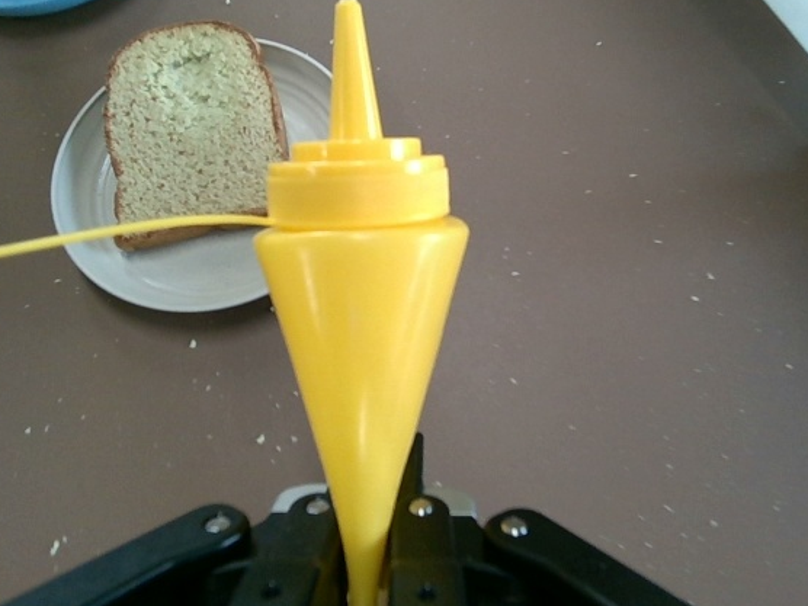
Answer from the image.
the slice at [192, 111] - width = 4.4 inches
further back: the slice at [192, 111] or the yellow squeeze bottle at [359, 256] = the slice
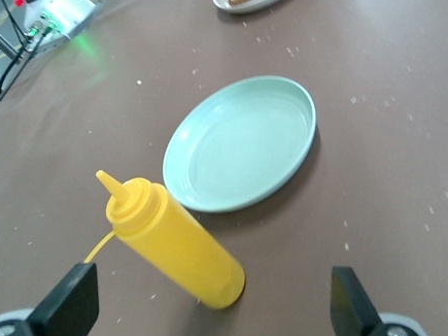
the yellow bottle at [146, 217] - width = 1.8 inches
